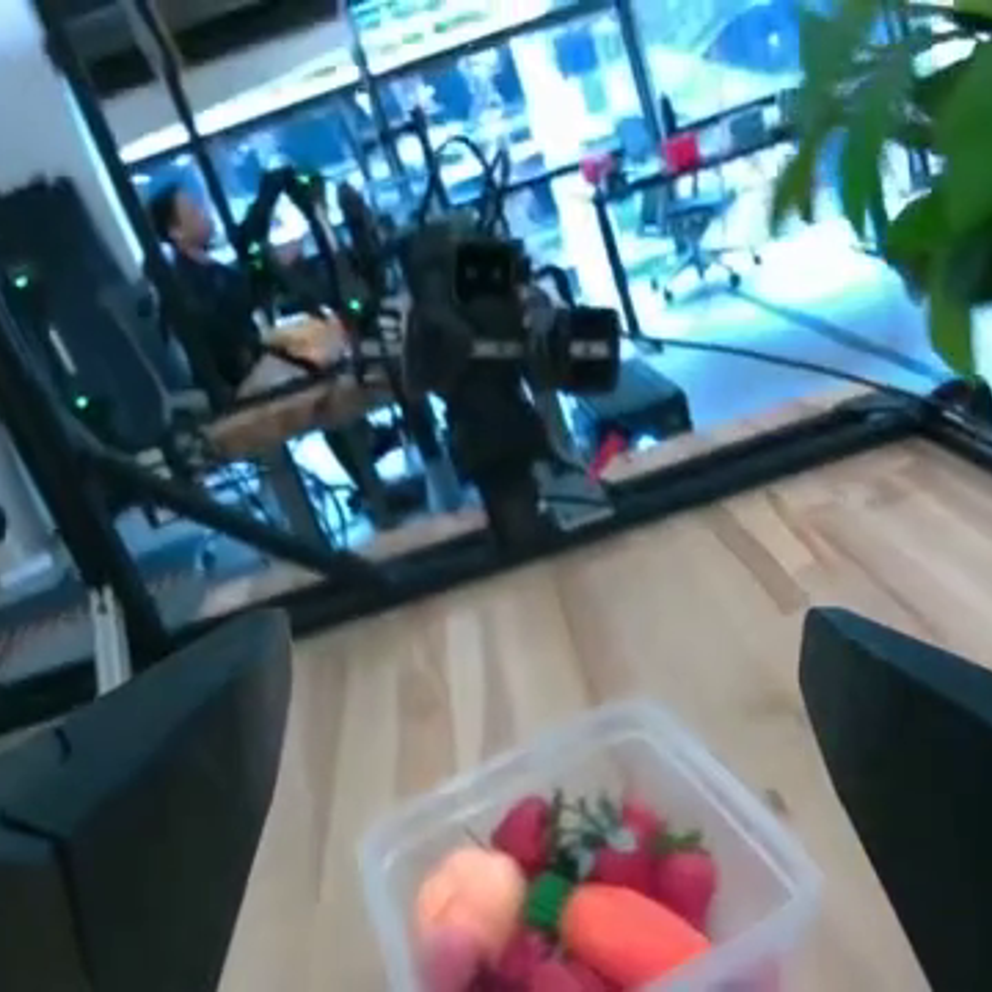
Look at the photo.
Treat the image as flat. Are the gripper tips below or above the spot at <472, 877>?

above

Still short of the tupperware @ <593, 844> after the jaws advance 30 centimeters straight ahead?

no

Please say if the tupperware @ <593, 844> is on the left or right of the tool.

right

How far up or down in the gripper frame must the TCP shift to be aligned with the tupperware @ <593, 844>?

23.7 centimeters down

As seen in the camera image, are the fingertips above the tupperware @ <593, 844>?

yes

